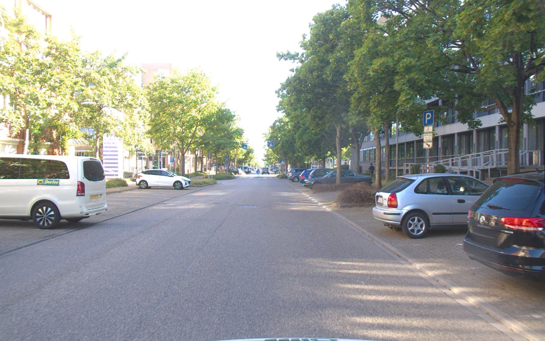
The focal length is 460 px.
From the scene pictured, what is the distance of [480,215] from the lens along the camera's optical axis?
6.02 m

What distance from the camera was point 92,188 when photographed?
12502mm

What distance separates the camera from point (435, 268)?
732 centimetres

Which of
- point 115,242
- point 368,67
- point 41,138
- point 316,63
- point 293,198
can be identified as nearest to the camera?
point 115,242

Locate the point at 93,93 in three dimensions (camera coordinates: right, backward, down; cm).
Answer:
(-1278, -3191, -491)

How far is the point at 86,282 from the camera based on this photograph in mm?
6372

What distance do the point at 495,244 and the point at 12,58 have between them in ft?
77.0

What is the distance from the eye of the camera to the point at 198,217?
587 inches

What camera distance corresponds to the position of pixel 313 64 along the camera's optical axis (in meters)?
18.1

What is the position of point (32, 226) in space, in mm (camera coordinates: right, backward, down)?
(-6644, -12455, 1528)

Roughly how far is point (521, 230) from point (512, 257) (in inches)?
12.6

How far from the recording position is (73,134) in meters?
38.6

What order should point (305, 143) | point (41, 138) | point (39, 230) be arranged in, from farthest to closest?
point (305, 143) > point (41, 138) > point (39, 230)

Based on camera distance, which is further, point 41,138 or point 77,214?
point 41,138

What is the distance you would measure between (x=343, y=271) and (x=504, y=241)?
7.86 ft

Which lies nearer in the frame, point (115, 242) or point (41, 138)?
point (115, 242)

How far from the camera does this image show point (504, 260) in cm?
540

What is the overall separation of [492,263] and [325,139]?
4451 cm

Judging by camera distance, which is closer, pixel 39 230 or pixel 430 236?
pixel 430 236

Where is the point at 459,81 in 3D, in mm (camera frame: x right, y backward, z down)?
(7757, -19514, -3480)

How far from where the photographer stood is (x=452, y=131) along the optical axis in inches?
1691

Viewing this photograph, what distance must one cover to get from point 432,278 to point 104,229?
8.75 meters

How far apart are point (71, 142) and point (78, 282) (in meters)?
39.3
